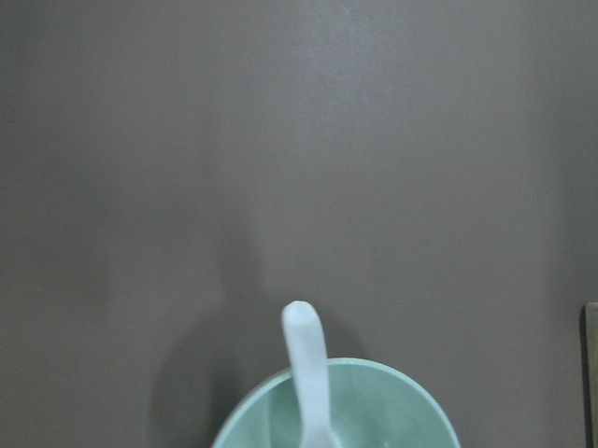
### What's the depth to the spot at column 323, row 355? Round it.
25 cm

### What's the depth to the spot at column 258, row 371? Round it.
25 cm

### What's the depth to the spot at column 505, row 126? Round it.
30 cm

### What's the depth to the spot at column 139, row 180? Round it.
25 cm

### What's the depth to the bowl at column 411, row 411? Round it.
24 cm

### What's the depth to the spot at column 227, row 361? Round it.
25 cm

